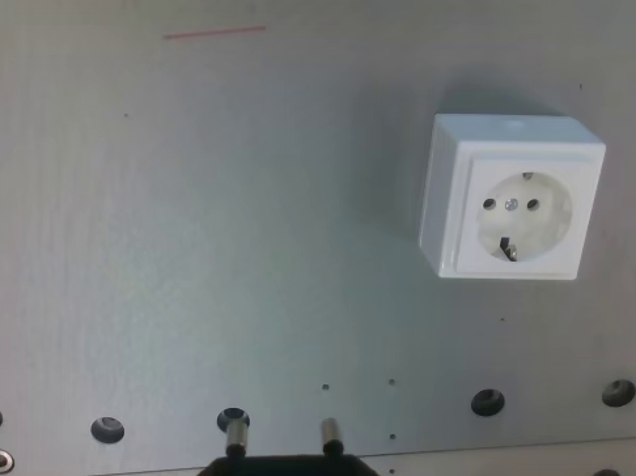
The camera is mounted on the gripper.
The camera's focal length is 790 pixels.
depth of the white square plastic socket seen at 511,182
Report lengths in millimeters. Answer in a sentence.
From where the picture was taken, the white square plastic socket seen at 511,182 is about 342 millimeters away.
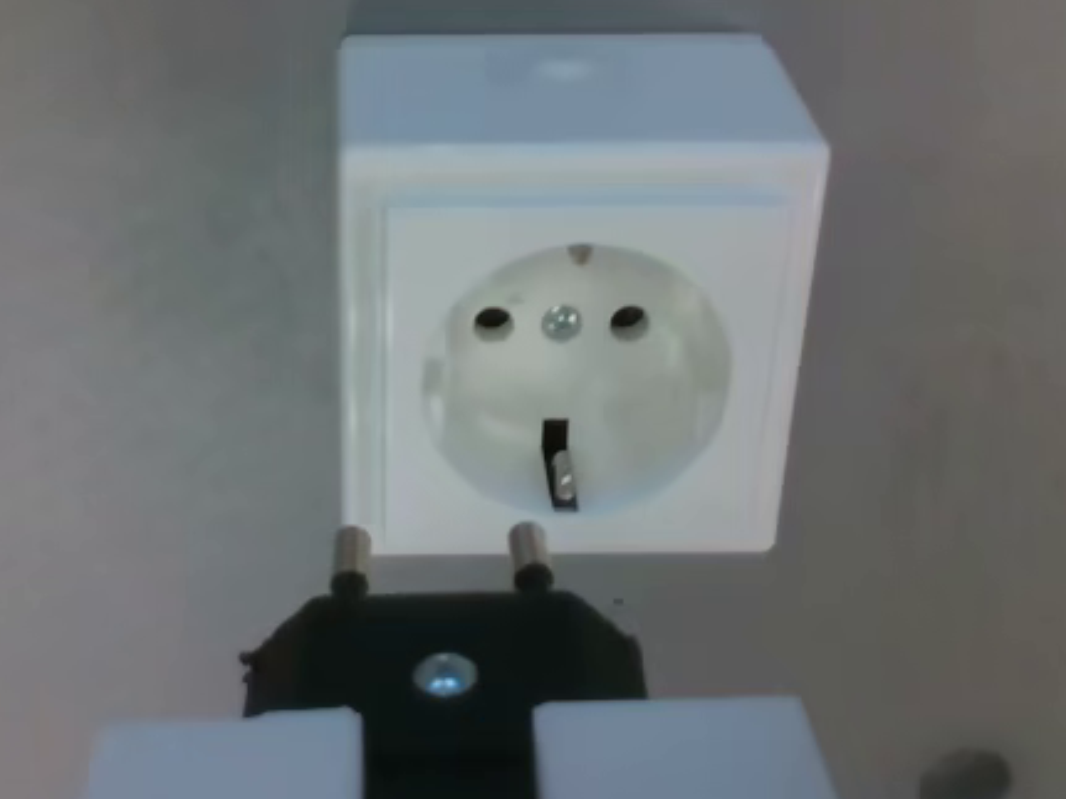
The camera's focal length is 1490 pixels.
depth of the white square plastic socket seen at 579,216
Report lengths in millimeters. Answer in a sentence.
From where the picture was taken, the white square plastic socket seen at 579,216 is about 184 millimeters away.
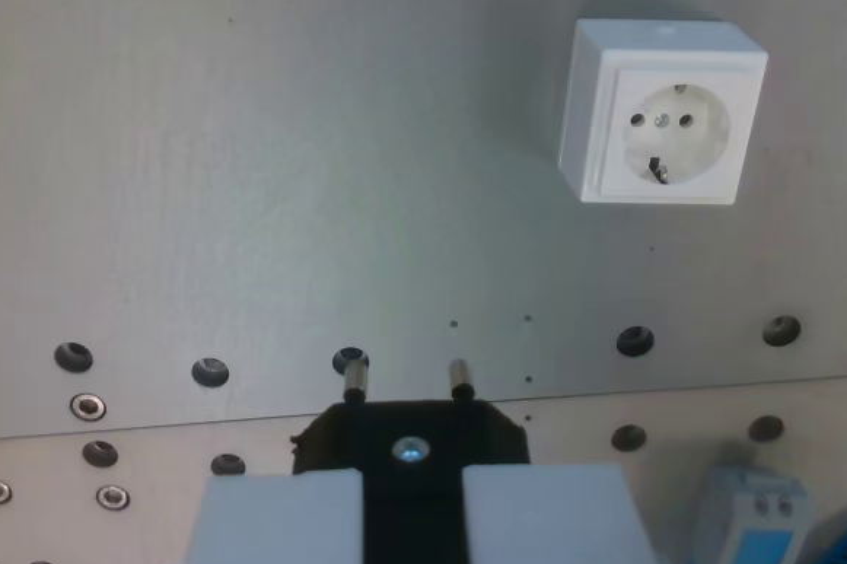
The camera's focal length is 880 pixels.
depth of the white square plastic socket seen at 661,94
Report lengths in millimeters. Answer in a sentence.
From where the picture was taken, the white square plastic socket seen at 661,94 is about 340 millimeters away.
